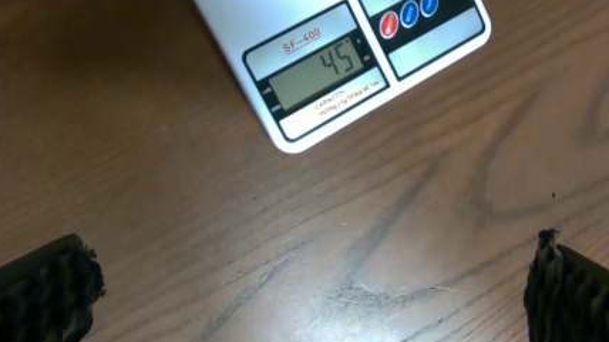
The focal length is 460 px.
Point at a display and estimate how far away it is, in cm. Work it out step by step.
Pixel: (333, 63)
Endpoints: (277, 94), (356, 51)
Size in the image = sqrt((356 - 277)^2 + (94 - 51)^2) = 90 px
True size: about 5.0 cm
Distance from the camera = focal length * true size / size in the image = 460 * 5.0 / 90 = 25.6 cm
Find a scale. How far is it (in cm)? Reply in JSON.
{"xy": [343, 9], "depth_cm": 25.6}
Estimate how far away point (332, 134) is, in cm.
27.0
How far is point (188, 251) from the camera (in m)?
0.249
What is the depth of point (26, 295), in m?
0.076
